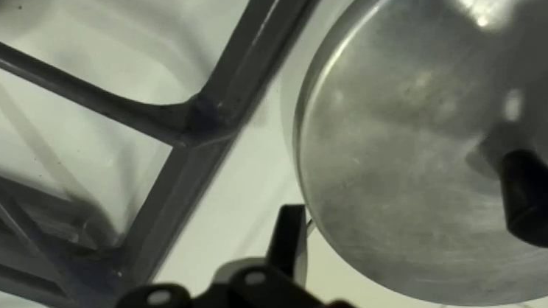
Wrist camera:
- From where this photo was taken, how far away is the spot at x=4, y=35 (cm)? No need to be exact. Answer in a sentence.
- Measured from the camera, the spot at x=4, y=35 is 23 centimetres away.
- I want to know how far the black knob is from the camera. [cm] No need to be exact. Answer in a sentence.
- From where the picture was taken, the black knob is about 15 centimetres away.
- Depth check: which is nearer the camera, the spot at x=258, y=239 or the spot at x=325, y=227? Answer in a sentence.
- In the depth comparison of the spot at x=258, y=239 and the spot at x=325, y=227, the closer one is the spot at x=325, y=227.
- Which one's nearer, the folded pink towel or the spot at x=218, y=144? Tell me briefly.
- I don't see a folded pink towel.
